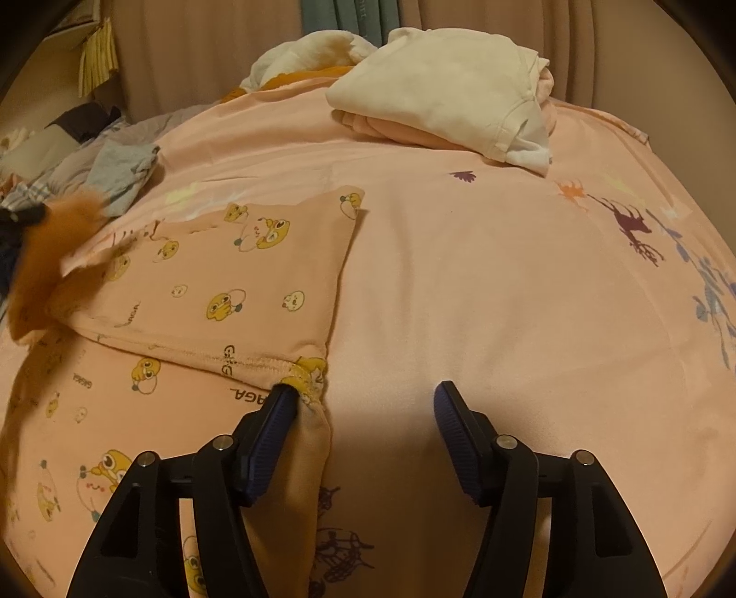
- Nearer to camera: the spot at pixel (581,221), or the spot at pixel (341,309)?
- the spot at pixel (341,309)
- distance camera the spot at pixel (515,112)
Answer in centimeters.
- approximately 22.0 centimeters
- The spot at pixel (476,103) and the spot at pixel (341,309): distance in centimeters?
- approximately 28.3 centimeters
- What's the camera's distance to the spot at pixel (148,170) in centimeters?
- approximately 37.0 centimeters
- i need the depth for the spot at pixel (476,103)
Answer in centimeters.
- approximately 23.1 centimeters
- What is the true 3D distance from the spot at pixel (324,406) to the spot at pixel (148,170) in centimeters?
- approximately 57.5 centimeters
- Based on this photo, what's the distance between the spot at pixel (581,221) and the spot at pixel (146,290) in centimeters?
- approximately 35.7 centimeters
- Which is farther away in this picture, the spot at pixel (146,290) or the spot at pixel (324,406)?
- the spot at pixel (146,290)
